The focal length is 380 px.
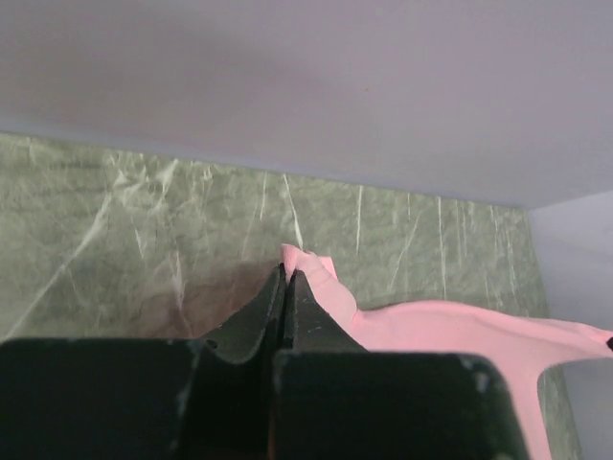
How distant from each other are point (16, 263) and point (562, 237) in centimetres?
76.5

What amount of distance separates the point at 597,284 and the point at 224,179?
26.39 inches

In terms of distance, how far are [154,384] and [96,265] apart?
17.8 cm

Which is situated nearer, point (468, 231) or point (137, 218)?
point (137, 218)

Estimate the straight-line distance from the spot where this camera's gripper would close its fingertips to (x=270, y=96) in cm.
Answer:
9.3

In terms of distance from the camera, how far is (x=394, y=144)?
0.892ft

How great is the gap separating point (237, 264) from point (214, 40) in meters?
0.136

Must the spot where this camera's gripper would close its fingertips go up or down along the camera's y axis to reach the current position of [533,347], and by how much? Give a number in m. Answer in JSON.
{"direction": "down", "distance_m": 0.123}

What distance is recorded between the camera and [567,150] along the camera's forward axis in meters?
0.351

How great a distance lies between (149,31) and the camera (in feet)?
0.432

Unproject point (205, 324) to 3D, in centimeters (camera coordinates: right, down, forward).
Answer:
(-5.8, 5.3, 21.7)

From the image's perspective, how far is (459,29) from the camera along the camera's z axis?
0.154m

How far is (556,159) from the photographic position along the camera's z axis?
37.7cm

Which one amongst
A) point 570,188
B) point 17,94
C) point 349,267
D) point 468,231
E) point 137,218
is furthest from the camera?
point 570,188

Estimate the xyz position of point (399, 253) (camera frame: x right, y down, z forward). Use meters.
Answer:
(0.093, 0.021, 0.368)

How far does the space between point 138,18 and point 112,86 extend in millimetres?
44

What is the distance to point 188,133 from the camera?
21.0 cm

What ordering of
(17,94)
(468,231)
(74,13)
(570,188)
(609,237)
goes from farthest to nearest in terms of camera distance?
(609,237), (570,188), (468,231), (17,94), (74,13)

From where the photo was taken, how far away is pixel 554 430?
544mm

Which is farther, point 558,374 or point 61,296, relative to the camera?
point 558,374

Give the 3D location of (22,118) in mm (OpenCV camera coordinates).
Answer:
(-130, -53, 171)

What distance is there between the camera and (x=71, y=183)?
0.185m

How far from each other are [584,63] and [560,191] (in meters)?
0.429

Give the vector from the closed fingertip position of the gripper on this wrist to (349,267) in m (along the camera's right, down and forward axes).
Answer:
(0.042, 0.012, 0.163)

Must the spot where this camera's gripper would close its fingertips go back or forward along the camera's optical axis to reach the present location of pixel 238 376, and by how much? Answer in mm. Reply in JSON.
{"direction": "back", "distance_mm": 105}

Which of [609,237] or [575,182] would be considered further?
[609,237]

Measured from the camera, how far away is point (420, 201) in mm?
416
